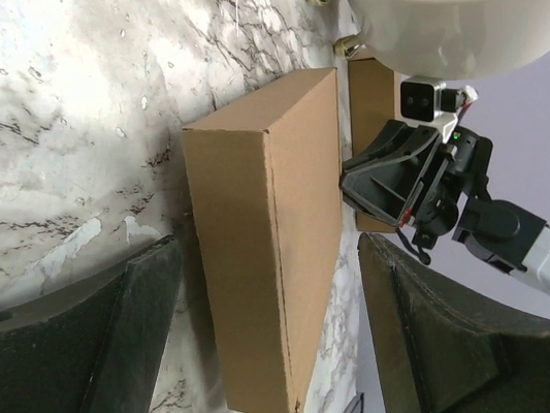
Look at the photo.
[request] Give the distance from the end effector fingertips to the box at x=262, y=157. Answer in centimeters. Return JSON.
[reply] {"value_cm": 3.3}
